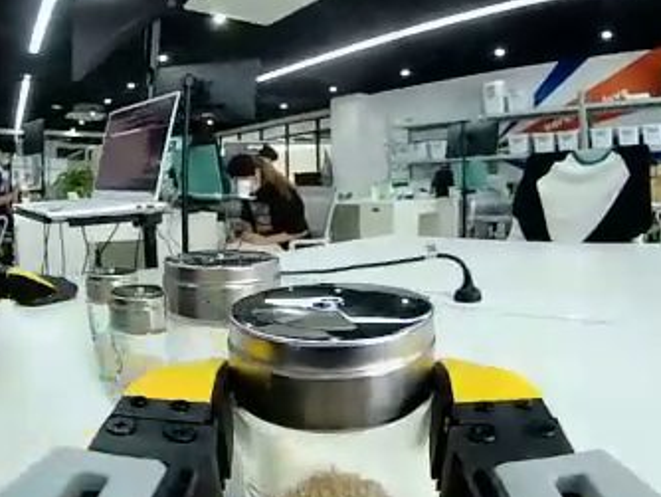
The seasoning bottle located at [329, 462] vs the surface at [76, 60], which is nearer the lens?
The seasoning bottle located at [329, 462]
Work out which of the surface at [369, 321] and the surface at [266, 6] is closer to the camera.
The surface at [369, 321]
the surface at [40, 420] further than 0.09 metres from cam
Yes
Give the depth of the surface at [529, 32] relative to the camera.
4.25 metres
